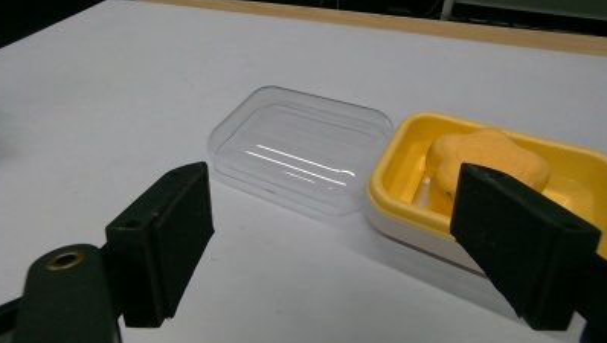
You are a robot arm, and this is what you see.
Say whether the orange flower-shaped soap seen at (488, 156) is located less than 8 cm from the camera that shot this. (yes/no) -> no
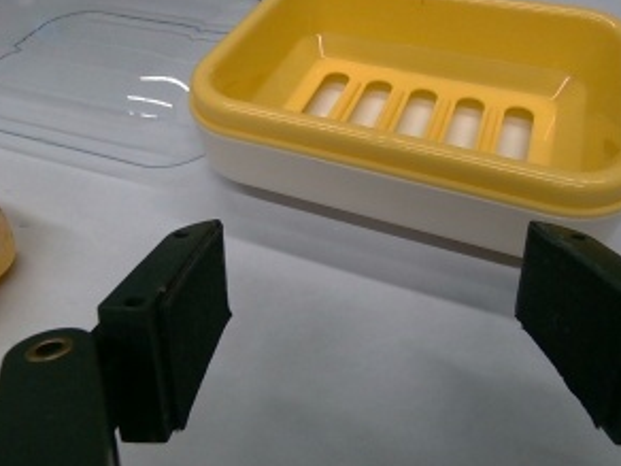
Say whether the lid seen at (64, 75) is located less than 27 cm from the camera that shot this. (yes/no) -> yes
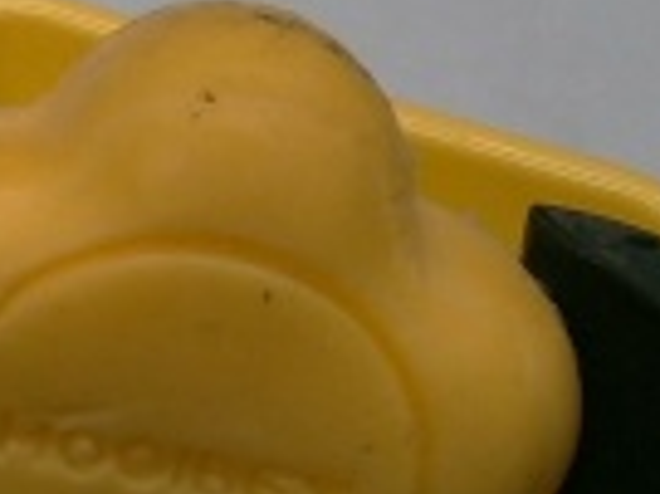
Say whether pixel (256, 70) is located less than 3 cm from the camera that shot this. (yes/no) -> no
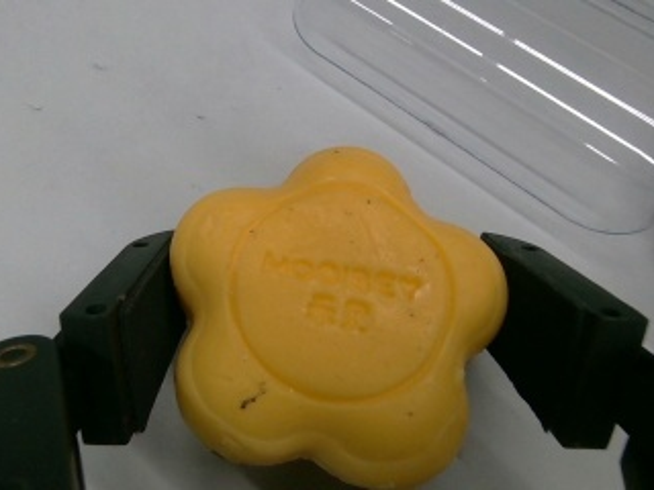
Say whether the flower-shaped yellow soap seen at (338, 337) is located less than 4 cm from the camera that shot this. (yes/no) -> no
